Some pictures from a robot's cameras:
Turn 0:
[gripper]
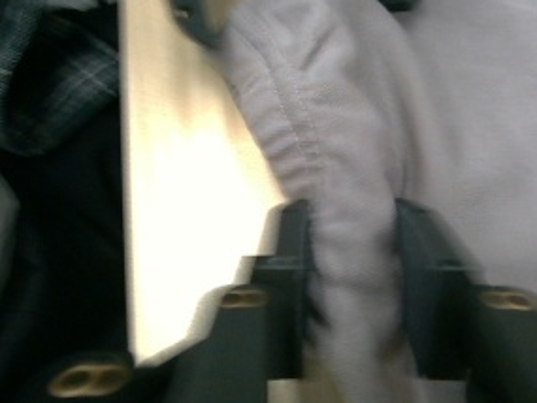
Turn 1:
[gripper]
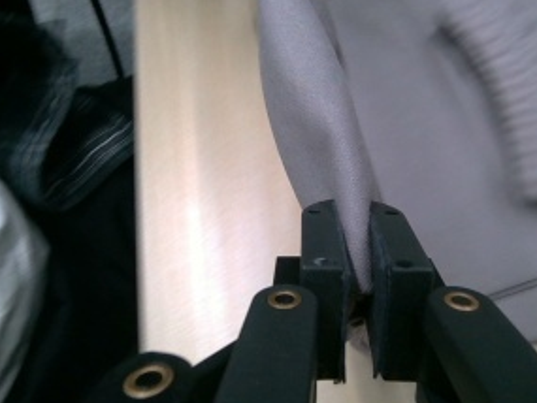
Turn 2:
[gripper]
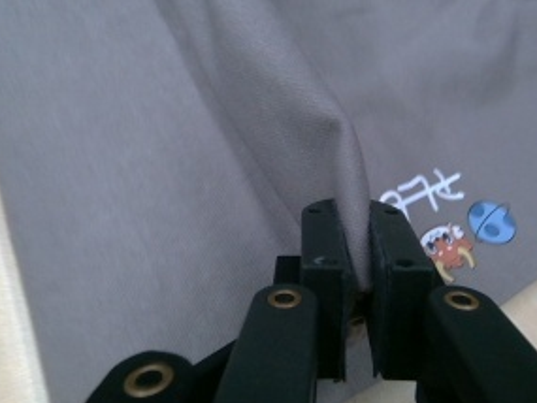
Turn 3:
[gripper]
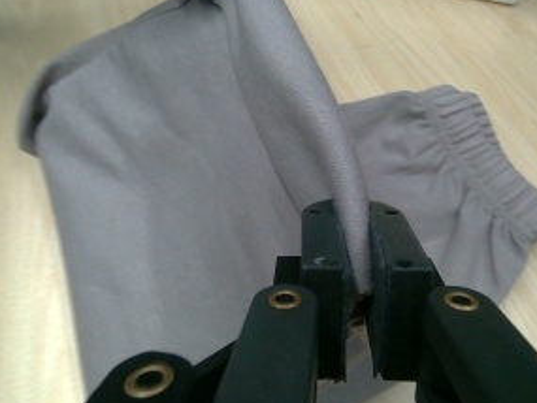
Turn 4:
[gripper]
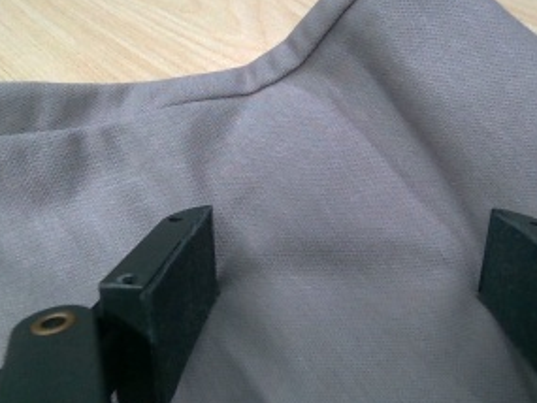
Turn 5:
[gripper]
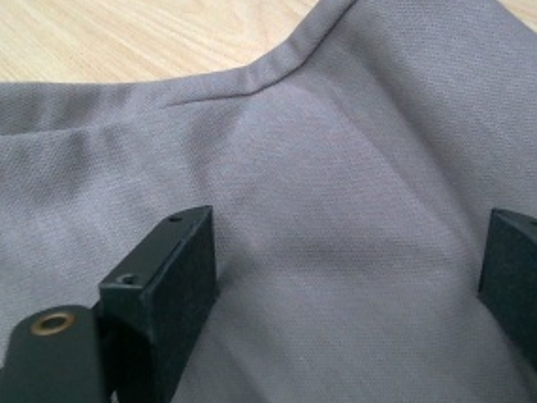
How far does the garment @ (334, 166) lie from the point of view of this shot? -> The depth at the garment @ (334, 166) is 115 millimeters.
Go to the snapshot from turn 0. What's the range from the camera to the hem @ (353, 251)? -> The estimated depth of the hem @ (353, 251) from the camera is 90 millimeters.
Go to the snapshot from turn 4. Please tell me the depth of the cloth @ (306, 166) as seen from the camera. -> The distance between the camera and the cloth @ (306, 166) comes out to 130 millimeters.
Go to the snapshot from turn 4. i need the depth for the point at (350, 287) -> The camera sees the point at (350, 287) at a depth of 100 millimeters.
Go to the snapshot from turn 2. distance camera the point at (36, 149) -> From the lens, the point at (36, 149) is about 154 millimeters away.
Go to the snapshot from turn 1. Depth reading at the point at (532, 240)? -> Seen from the camera, the point at (532, 240) lies at a depth of 152 millimeters.
